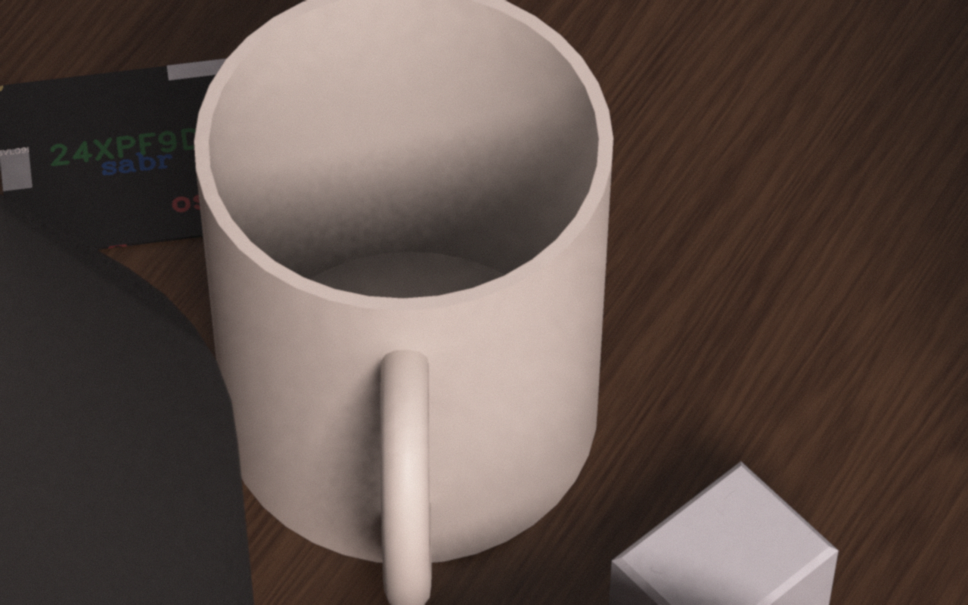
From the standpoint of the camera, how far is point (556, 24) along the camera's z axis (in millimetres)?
852

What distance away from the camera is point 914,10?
0.855m

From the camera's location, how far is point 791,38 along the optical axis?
84.9cm

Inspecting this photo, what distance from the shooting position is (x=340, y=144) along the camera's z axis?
2.513 ft

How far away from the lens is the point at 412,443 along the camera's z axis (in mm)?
678

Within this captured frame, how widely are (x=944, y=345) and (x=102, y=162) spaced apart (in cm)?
21.0

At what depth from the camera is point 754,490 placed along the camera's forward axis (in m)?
0.738

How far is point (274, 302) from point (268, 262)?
0.010 meters

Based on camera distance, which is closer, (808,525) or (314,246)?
(808,525)

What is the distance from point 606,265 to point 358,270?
0.197 feet

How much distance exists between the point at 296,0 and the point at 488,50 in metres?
0.131

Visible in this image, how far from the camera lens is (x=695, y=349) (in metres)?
0.794

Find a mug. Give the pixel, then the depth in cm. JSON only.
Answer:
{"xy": [404, 208], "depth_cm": 79.1}

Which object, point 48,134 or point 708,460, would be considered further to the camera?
point 48,134

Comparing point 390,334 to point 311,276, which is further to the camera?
point 311,276

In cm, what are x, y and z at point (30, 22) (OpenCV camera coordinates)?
(-11.5, -7.1, 85.1)

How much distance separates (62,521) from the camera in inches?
18.38

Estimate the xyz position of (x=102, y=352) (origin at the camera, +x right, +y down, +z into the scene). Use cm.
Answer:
(-5.4, 0.7, 47.1)
